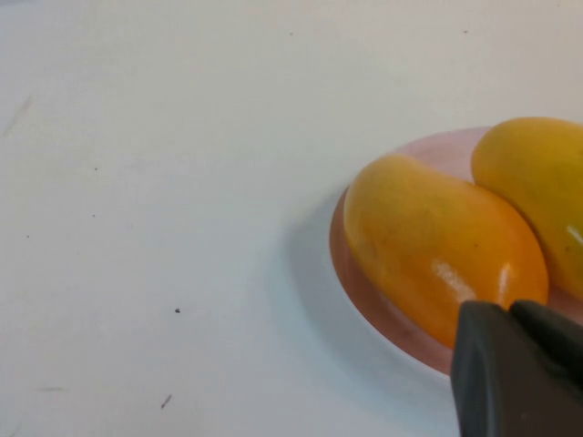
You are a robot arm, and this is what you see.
**Question:** Locate an orange fruit and estimate the distance from the camera (centimetres). (Use 'n/a' if it's out of view.)
**Answer:** column 437, row 247, 22 cm

**Question:** Where in the image can you see a pink plate? (Use 'n/a' if it's out of view.)
**Answer:** column 383, row 314

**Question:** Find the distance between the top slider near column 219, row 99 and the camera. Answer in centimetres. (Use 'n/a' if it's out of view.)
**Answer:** n/a

